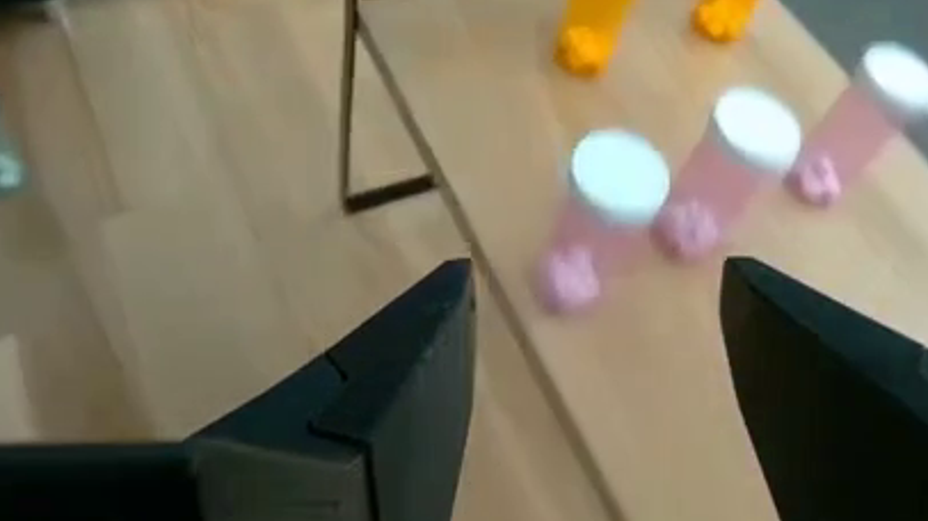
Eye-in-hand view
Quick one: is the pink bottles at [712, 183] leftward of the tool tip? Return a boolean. False
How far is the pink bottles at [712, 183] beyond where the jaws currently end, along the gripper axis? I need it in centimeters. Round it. 11 cm
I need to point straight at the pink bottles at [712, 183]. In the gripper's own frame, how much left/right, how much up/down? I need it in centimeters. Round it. Right: 4 cm and down: 3 cm
